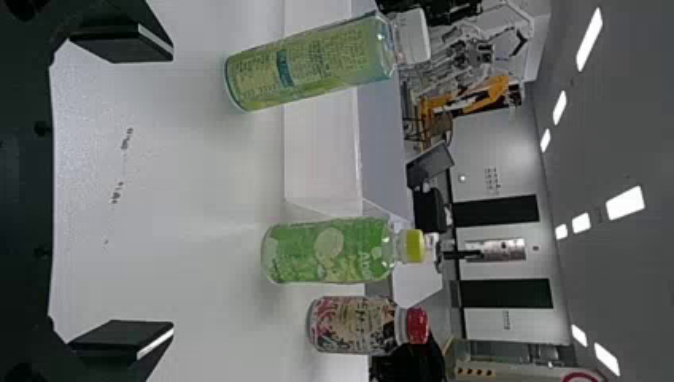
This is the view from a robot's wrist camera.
> Which sits closer to the camera, the surface at (558,301) or the surface at (334,209), in this frame? Reply in plain English.
That would be the surface at (334,209).
> Which sits closer to the camera, the surface at (110,134) or the surface at (352,21), in this frame? Reply in plain English.
That would be the surface at (110,134).
> Which sits closer to the camera, the surface at (614,206) or the surface at (461,300), in this frame? Reply in plain English.
That would be the surface at (614,206).
> How far away does the surface at (530,140) sit from the point where this was shot? Reply in plain English.
Roughly 7.32 metres.
> Could you work out the distance between the surface at (461,300) and the surface at (352,21)? Reply in plain English.
That's roughly 8.62 metres.
> How far from the surface at (334,209) is the surface at (530,140)? Reply in plain English.
About 8.07 metres apart.
